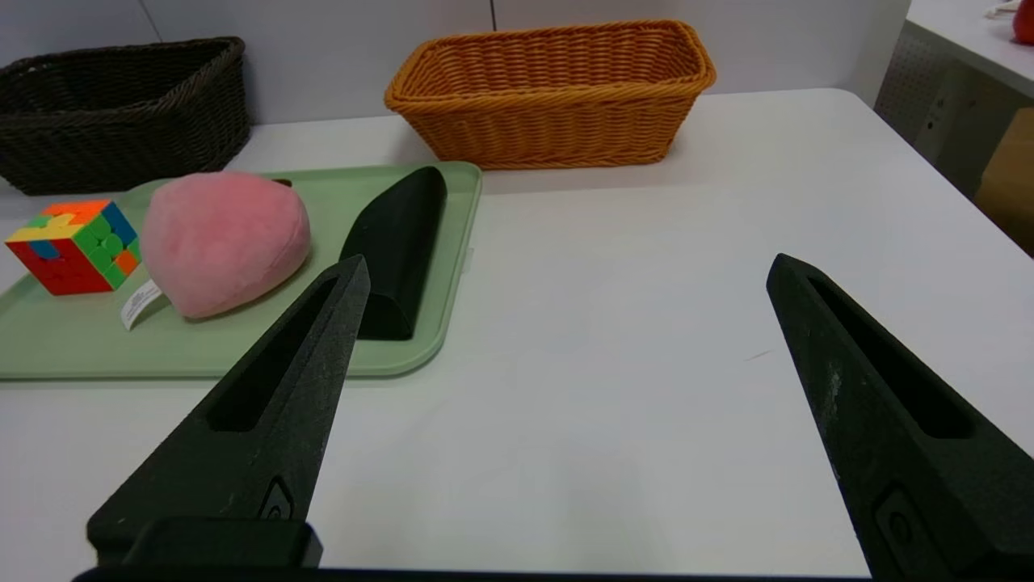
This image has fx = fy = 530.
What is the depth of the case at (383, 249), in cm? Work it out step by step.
Actual size ≈ 6.6 cm
Edge pixels: (346, 240), (430, 261)
Apparent size = √((430 - 346)² + (261 - 240)²) = 87 px
Depth = focal length × actual size / apparent size = 530 × 6.6 / 87 = 40.2 cm
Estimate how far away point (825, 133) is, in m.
0.51
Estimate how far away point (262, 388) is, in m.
0.08
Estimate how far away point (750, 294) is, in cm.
35.1
